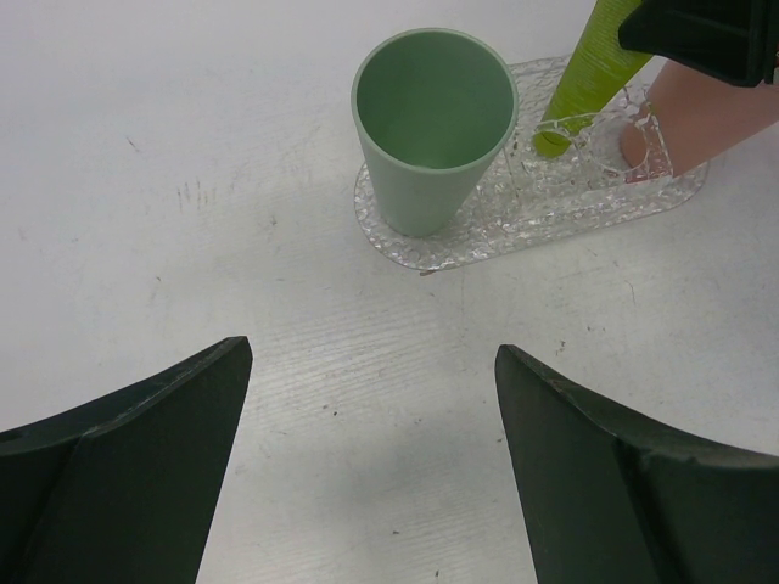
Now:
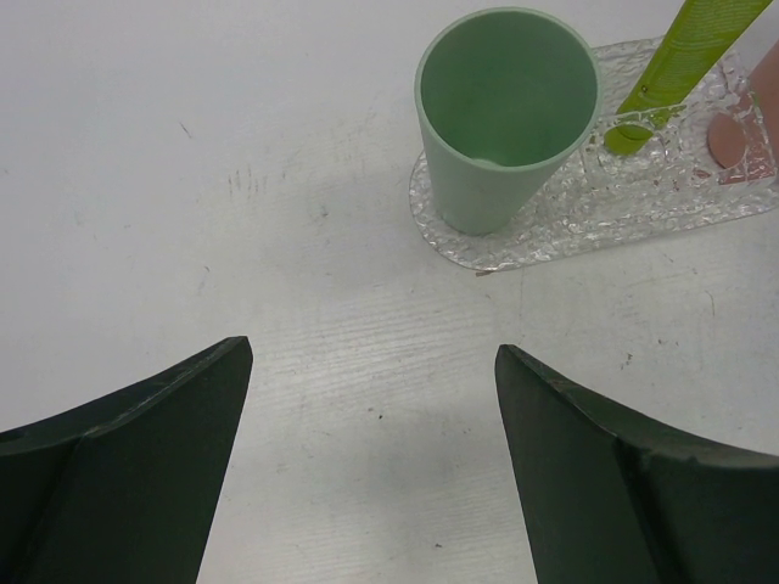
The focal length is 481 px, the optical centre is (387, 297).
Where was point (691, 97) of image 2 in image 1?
[603, 109]
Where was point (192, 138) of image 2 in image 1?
[140, 152]
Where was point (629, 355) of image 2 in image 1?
[563, 343]
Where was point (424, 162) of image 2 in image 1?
[366, 171]
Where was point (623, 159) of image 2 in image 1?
[549, 165]
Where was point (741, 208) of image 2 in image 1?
[652, 206]
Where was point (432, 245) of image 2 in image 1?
[378, 248]
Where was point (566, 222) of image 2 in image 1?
[500, 222]
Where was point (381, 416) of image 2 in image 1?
[336, 413]
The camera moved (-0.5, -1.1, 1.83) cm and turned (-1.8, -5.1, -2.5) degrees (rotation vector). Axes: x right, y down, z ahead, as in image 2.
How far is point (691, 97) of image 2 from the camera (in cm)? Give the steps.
Same point in image 1: (603, 109)
Lens distortion: small
Without the rotation = (603, 109) rotated by (1.8, 5.1, 2.5) degrees = (669, 93)
Parallax in x = 669 - 691 = -22 px
Pixels from centre = 669 - 387 = 282 px
Depth = (focal length · move right - pixels from centre · move ahead) / parallax = (481 · (-0.5) - 282 · 1.83) / (-22) = (-240.5 - 516.06) / (-22) = -756.56 / (-22) = 34.4 cm
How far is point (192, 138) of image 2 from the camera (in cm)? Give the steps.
Same point in image 1: (140, 152)
Lens distortion: small
Without the rotation = (140, 152) rotated by (1.8, 5.1, 2.5) degrees = (196, 132)
Parallax in y = 132 - 138 = -6 px, too small to triangulate
Estimated depth ≈ 37.3 cm
